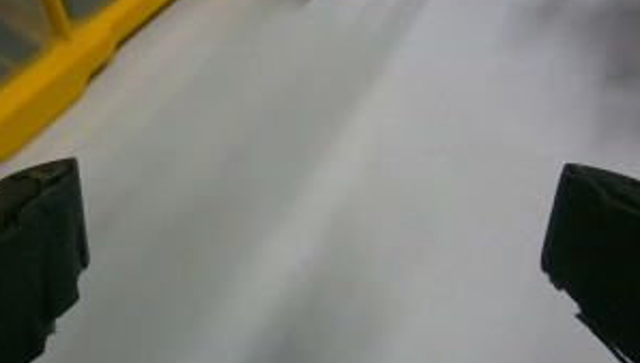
Need depth of the spot at x=396, y=284 from the camera. Answer in cm. Number only. Answer: 20.5
Straight-line distance, the spot at x=396, y=284 to the spot at x=563, y=301 in cm? Number only. Answer: 7.4
Does the spot at x=563, y=301 lie farther from the camera than the spot at x=578, y=56? True or false? Answer: false
Is it the case that the spot at x=117, y=93 lies farther from the camera than the spot at x=542, y=112? True or false? Answer: false
Is the spot at x=31, y=63 nearer to the point the photo was taken from than the spot at x=402, y=1? True or false? Answer: true
Estimate the true distance between the spot at x=31, y=63 and the spot at x=578, y=56. Answer in cm. Number only. Answer: 31.5
